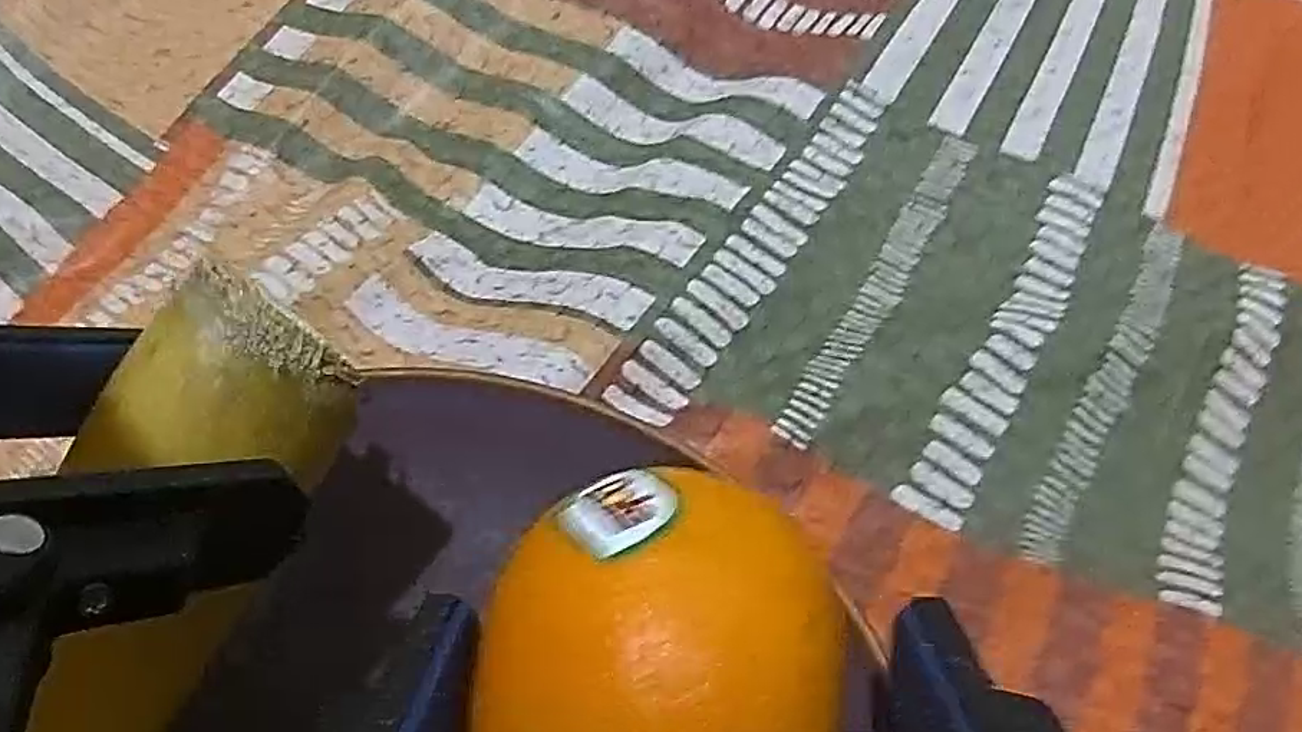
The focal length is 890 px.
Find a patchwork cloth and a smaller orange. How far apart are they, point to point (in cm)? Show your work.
Patchwork cloth: at (1051, 200), depth ≈ 23.8 cm
Smaller orange: at (661, 633), depth ≈ 9.2 cm
Gap across the image ≈ 13.8 cm
Depth gap = 23.8 - 9.2 = 14.6 cm
Straight-line distance = sqrt(gap across the image^2 + depth gap^2) = sqrt(13.8^2 + 14.6^2) = 20.1 cm
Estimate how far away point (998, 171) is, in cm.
24.4
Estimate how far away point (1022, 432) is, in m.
0.202
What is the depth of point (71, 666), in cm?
11.0
